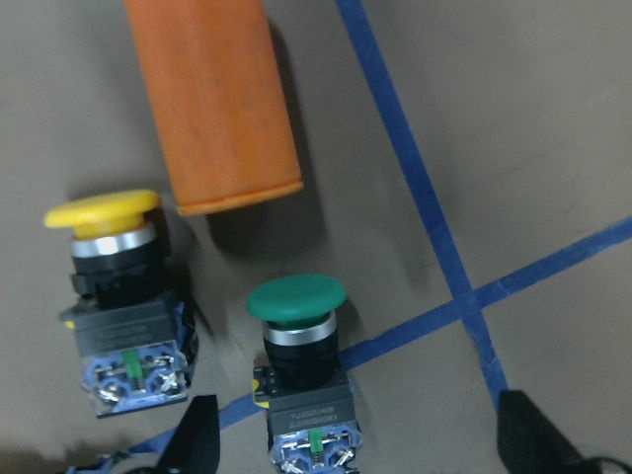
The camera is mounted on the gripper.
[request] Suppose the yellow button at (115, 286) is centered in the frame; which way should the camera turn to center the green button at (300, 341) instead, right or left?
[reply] Right
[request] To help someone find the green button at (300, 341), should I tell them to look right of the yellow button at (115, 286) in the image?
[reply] Yes
